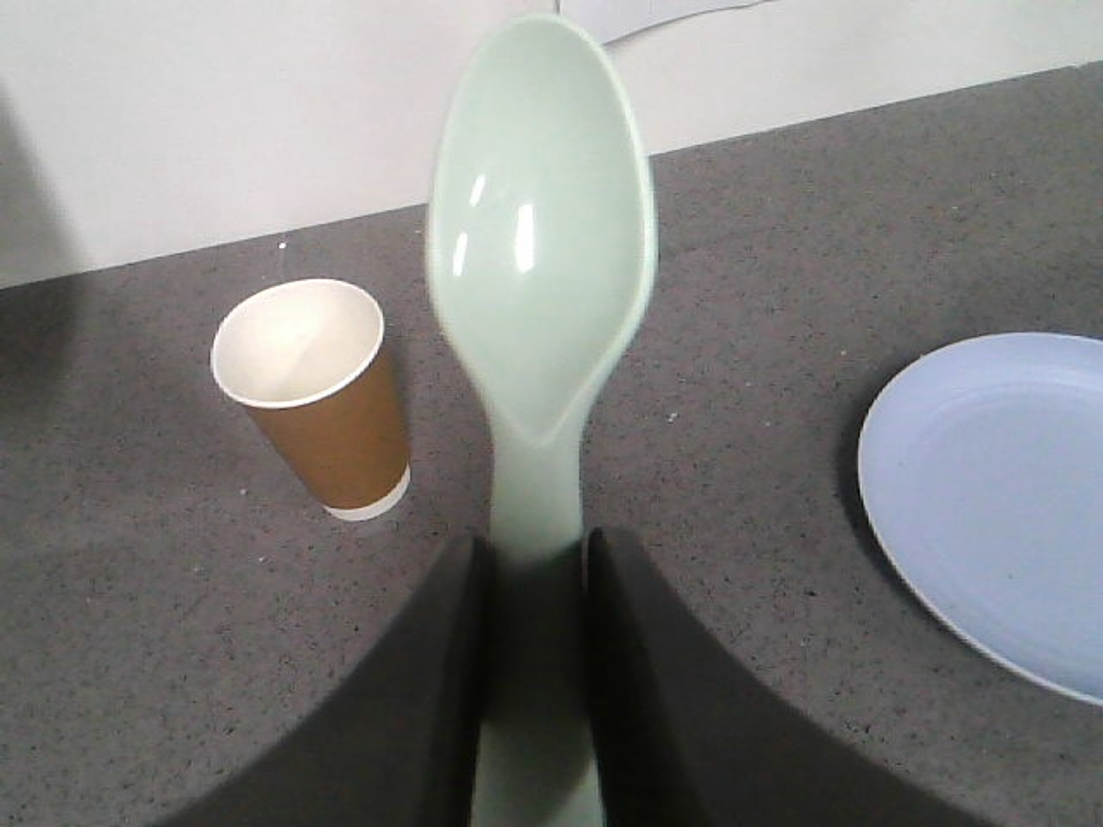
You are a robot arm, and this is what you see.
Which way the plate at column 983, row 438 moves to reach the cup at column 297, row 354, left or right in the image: left.
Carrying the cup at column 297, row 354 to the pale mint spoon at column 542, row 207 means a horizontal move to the right in the frame.
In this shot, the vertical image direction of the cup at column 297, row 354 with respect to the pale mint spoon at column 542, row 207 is down.
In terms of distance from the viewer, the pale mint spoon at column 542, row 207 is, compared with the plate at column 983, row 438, closer.
